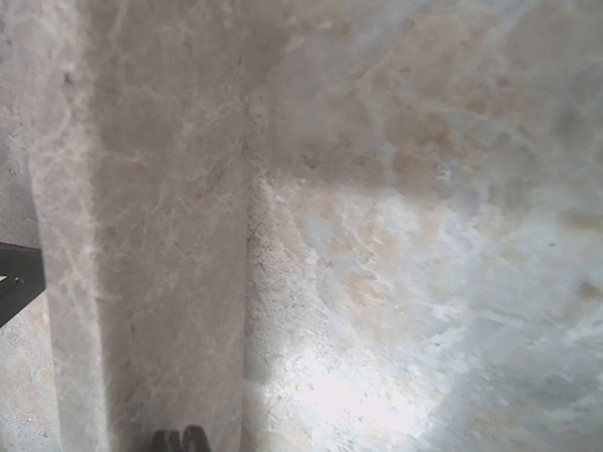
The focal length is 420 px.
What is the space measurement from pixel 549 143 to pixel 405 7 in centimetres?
5.0

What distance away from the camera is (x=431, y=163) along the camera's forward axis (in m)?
0.14

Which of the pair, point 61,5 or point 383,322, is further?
point 383,322

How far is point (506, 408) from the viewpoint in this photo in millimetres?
154

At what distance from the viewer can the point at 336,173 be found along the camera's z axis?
0.479 feet

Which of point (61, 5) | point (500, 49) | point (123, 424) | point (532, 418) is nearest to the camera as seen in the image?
point (61, 5)

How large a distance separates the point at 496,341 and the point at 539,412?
0.073ft

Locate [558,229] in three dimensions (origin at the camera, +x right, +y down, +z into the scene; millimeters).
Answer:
(64, 0, 137)

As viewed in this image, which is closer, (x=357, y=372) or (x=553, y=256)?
(x=553, y=256)

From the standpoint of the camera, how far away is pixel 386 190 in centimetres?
14.4

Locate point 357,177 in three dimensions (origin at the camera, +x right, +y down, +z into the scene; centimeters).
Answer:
(1.6, -1.5, 14.5)

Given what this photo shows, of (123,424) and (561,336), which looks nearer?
(123,424)

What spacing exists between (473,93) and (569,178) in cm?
3.1

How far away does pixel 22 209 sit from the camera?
0.19 metres

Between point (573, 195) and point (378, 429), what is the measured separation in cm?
9.1

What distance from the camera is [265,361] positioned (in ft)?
0.56

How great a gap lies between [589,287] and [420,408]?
0.192 ft

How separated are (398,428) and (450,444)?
15 mm

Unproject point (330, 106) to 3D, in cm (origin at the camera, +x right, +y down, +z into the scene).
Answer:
(0.8, -3.6, 14.1)

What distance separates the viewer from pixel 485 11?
127mm

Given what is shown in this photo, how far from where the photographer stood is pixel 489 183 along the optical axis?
13.8cm

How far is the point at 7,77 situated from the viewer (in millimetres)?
171

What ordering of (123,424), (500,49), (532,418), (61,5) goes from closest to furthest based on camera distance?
(61,5), (123,424), (500,49), (532,418)
